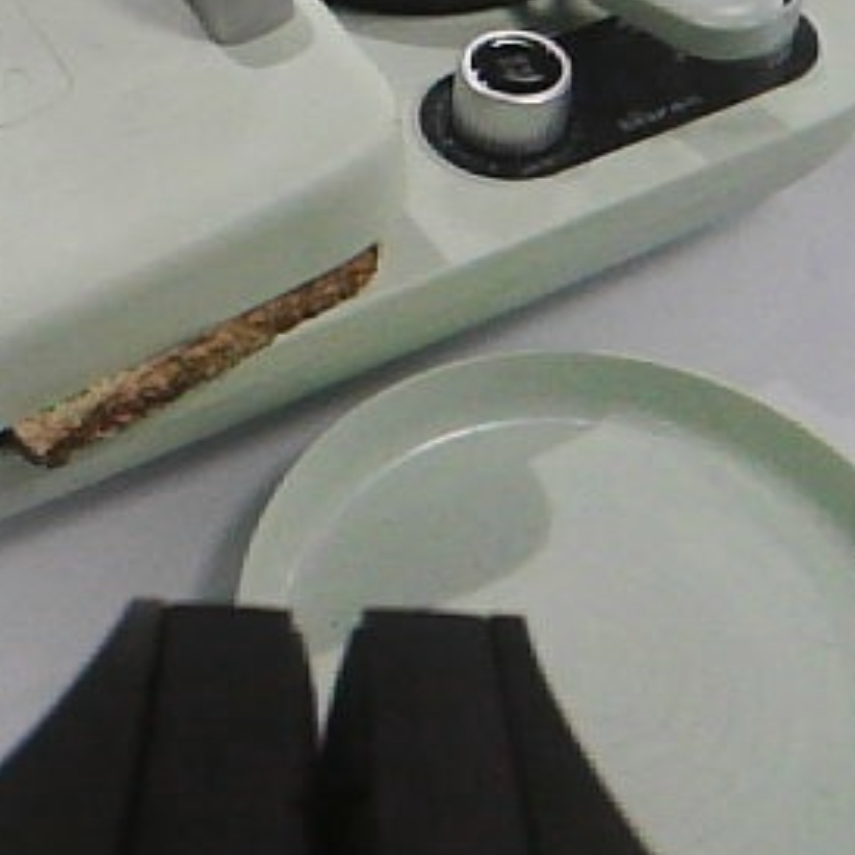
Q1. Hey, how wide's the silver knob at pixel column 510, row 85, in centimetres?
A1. Around 3.2 centimetres across.

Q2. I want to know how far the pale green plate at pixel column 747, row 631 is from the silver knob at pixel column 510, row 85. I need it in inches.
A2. About 6.4 inches, straight-line.

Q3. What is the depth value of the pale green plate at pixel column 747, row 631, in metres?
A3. About 0.405 metres from the camera.

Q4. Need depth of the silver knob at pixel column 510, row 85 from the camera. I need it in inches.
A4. 16.9 inches from the camera.

